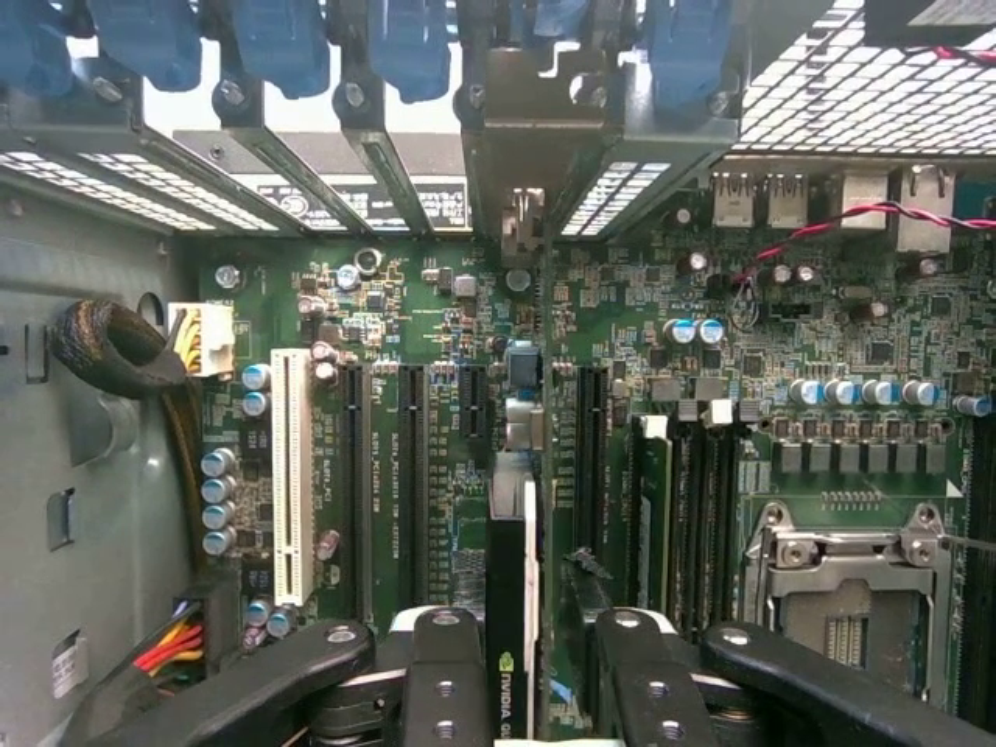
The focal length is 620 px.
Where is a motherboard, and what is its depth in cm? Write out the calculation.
Location: (744, 447)
Edge pixels: (205, 496), (972, 438)
Span in the image = √((972 − 205)² + (496 − 438)²) = 769 px
Real span ≈ 27.1 cm
Distance = focal length × real span / span in the image = 620 × 27.1 / 769 = 21.8 cm
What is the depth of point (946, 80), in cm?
12.5
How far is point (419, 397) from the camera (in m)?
0.211
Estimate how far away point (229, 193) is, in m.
0.151
